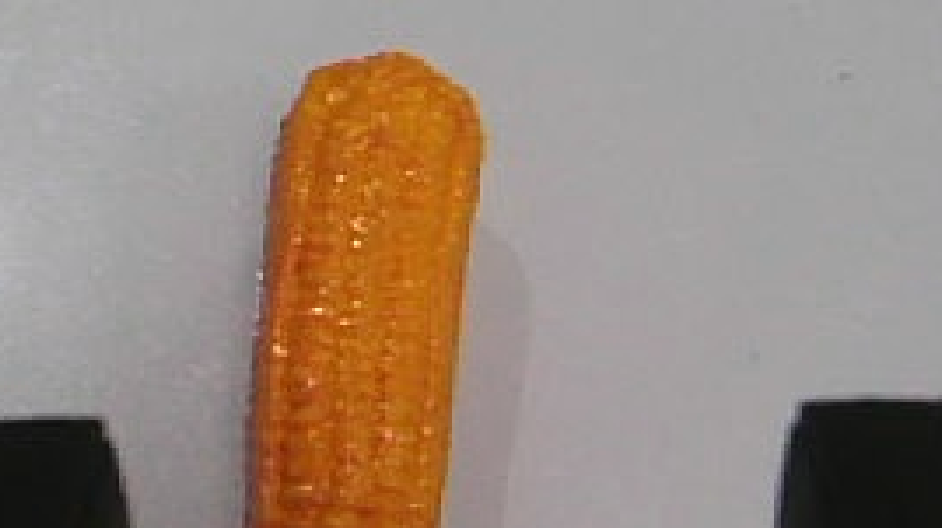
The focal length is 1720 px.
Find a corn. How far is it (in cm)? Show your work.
Pixel: (372, 197)
Edges: (258, 366), (449, 387)
Apparent size = √((449 − 258)² + (387 − 366)²) = 192 px
Real size ≈ 3.8 cm
Distance = focal length × real size ÷ apparent size = 1720 × 3.8 ÷ 192 = 34.0 cm
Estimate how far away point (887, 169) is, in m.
0.423
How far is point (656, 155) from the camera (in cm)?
42.2
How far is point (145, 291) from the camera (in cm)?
39.3
